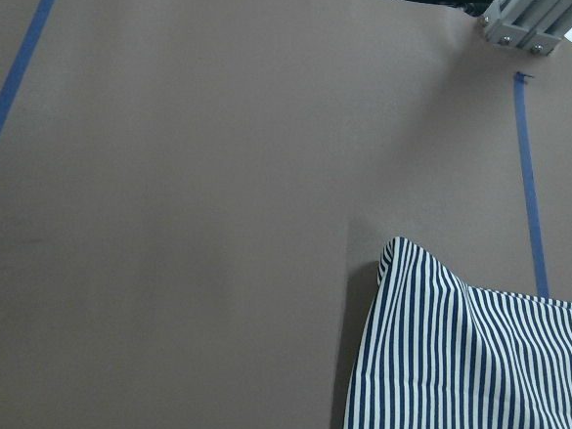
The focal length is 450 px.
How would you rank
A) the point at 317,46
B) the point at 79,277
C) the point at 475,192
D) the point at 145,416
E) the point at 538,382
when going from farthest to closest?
the point at 317,46, the point at 475,192, the point at 538,382, the point at 79,277, the point at 145,416

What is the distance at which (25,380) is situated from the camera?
0.249m

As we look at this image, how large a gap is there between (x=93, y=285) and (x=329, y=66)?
0.246 metres

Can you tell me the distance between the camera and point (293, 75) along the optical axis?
1.196ft

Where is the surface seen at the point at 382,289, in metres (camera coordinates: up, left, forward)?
(-0.050, -0.064, 0.303)

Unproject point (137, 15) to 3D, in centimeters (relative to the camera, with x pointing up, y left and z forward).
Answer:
(15.7, 11.7, 35.7)

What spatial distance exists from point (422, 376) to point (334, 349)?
0.058 metres

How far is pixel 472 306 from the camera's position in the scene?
31.3 centimetres

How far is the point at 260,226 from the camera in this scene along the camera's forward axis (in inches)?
12.21

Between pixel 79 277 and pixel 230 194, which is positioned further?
pixel 230 194

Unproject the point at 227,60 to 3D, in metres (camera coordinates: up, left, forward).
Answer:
(0.121, 0.046, 0.358)

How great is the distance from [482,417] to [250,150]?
234 millimetres

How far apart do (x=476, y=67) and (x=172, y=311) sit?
1.088 feet

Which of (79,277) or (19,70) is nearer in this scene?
(79,277)

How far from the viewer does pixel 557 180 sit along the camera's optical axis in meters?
0.376

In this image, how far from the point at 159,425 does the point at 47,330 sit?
0.084 meters

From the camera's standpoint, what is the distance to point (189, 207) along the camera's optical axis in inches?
12.03

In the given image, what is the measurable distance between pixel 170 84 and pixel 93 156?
8.0 centimetres

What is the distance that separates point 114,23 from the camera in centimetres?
35.0

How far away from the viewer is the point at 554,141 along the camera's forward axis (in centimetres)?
39.2

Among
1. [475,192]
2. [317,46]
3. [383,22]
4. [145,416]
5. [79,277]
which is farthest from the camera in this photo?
[383,22]

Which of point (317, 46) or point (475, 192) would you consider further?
point (317, 46)

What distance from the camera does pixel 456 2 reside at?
517 millimetres
